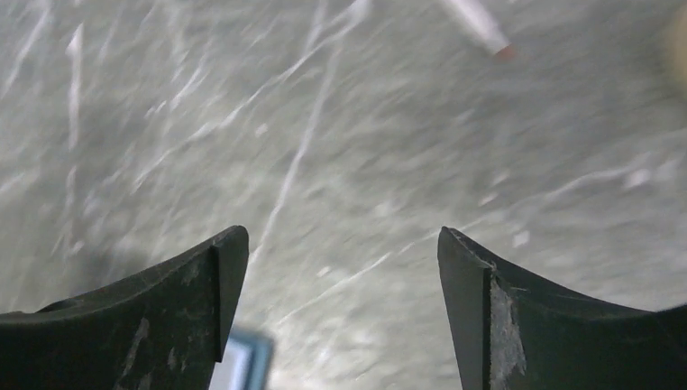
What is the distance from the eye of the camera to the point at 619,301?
0.23 meters

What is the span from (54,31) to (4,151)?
0.11m

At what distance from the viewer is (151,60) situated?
30.1cm

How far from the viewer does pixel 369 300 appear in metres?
0.26

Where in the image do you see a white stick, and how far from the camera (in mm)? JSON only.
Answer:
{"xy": [467, 10], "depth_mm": 243}

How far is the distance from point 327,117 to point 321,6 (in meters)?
0.08

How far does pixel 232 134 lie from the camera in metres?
0.28

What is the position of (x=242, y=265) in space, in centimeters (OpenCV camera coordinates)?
(-3.7, 2.6, 14.6)

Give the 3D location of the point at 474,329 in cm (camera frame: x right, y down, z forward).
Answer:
(3.4, 3.5, 10.2)

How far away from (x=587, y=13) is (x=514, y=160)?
10.0 centimetres

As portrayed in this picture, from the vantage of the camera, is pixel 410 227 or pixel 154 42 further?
pixel 154 42

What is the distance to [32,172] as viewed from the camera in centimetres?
32.4

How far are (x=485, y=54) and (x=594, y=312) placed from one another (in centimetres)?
21.9

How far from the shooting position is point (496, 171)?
0.797 feet

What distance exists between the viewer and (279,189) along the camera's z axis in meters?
0.28

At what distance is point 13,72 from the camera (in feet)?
1.08

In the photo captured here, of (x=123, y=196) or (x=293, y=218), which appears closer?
(x=293, y=218)

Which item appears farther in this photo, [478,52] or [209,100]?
[209,100]
